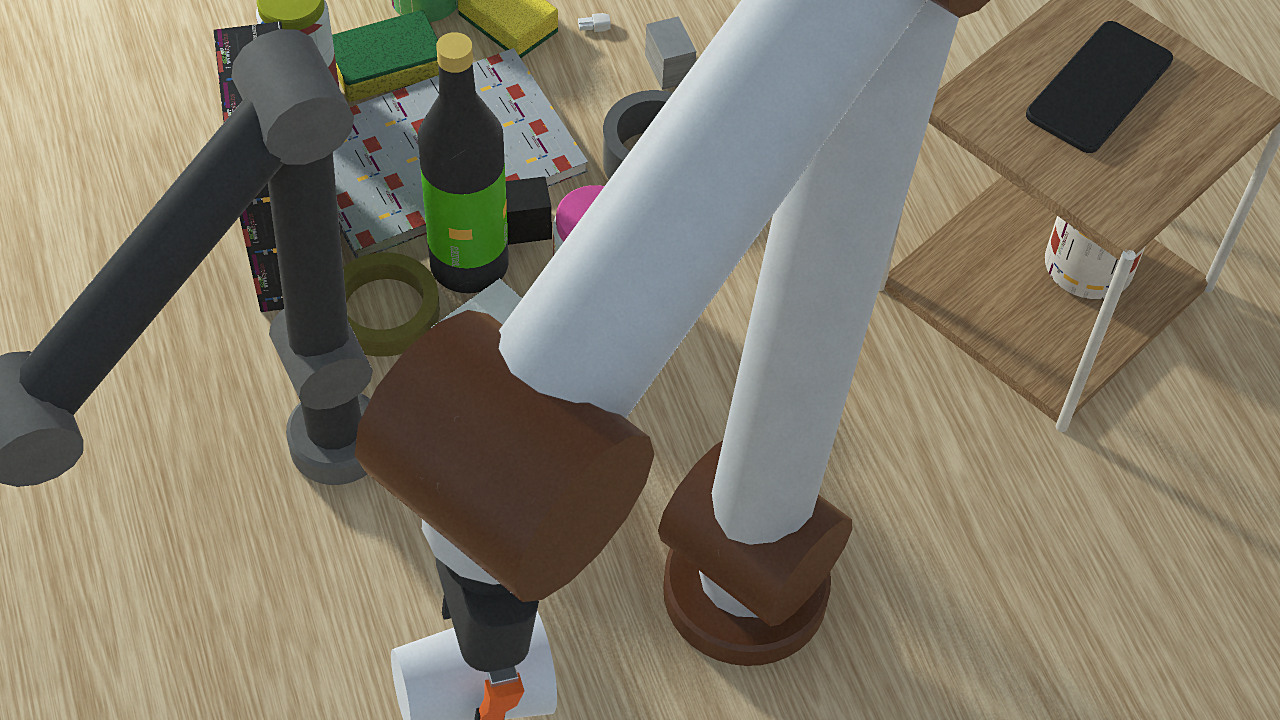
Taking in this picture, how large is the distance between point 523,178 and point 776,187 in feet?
2.975

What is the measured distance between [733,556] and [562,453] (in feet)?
1.952

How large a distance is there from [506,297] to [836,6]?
845 mm

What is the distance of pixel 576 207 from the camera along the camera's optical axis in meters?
1.793

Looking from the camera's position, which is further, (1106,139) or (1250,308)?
(1250,308)

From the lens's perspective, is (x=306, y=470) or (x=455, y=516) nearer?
(x=455, y=516)

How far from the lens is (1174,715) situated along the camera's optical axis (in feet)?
5.420

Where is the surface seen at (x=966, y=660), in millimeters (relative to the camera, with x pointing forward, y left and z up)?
(1675, -278, -256)

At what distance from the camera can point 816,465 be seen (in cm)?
148.3

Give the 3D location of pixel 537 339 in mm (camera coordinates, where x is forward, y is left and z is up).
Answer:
(1022, 53, 11)

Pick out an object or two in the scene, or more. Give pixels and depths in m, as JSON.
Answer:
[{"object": "bottle", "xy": [463, 177], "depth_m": 1.731}]

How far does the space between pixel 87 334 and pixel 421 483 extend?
45.0 centimetres

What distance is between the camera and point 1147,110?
5.515 feet

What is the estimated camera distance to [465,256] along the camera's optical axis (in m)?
1.826

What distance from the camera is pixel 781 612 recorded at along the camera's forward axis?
159.1 centimetres

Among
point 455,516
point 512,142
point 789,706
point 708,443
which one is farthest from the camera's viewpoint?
point 512,142

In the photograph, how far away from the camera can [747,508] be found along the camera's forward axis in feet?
4.998

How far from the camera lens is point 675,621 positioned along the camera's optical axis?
1.671 meters
